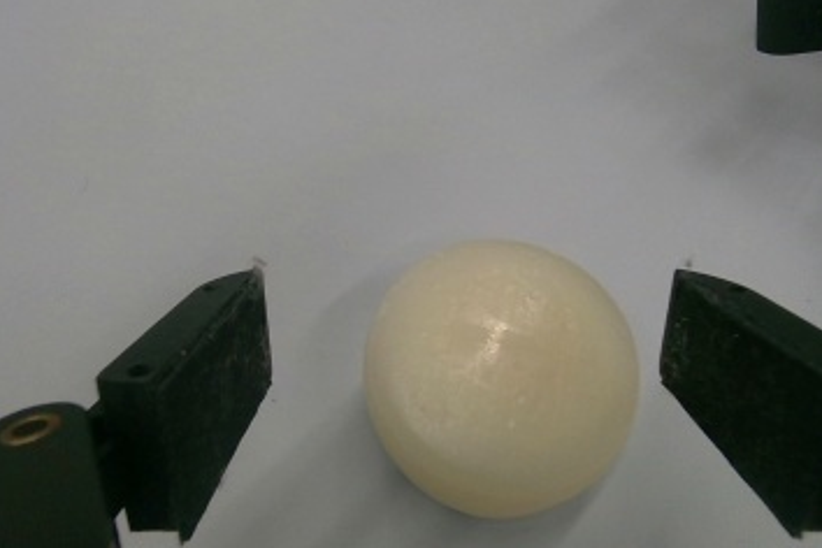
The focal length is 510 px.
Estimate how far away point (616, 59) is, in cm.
22.9
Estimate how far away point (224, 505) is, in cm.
12.9
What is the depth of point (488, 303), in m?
0.118
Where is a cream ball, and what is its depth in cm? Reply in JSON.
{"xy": [502, 377], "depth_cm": 10.9}
